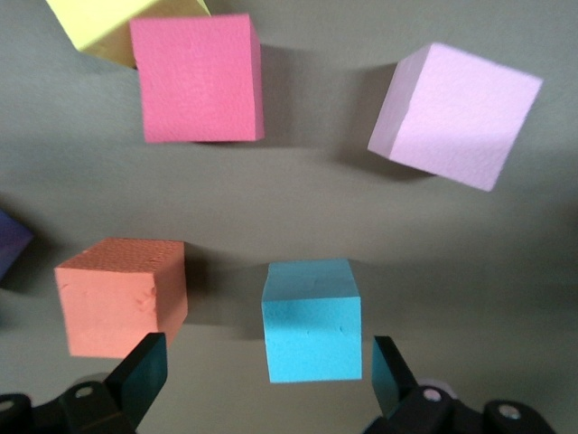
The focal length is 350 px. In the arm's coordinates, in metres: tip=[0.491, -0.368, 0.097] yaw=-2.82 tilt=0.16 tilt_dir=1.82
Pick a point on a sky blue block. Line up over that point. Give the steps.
Sky blue block: at (312, 320)
Spot straight below the gripper: (275, 306)
Offset right in the picture ≈ 0.021 m
Offset up in the picture ≈ -0.009 m
Picture right, in the arm's axes = (cos(yaw), sin(yaw)) = (cos(-2.82), sin(-2.82)) = (-0.949, -0.316)
Picture up, in the arm's axes = (-sin(yaw), cos(yaw)) = (0.316, -0.949)
Move = offset right × picture right + offset up × picture up = 0.021 × (-0.949, -0.316) + (-0.009) × (0.316, -0.949) = (-0.023, 0.002) m
New position = tip + move = (0.491, -0.368) + (-0.023, 0.002) = (0.468, -0.366) m
Length of the move = √((-0.023)² + 0.002²) = 0.023 m
Lined up before the move (within 0.02 m)? 0.023 ≥ 0.02, so no
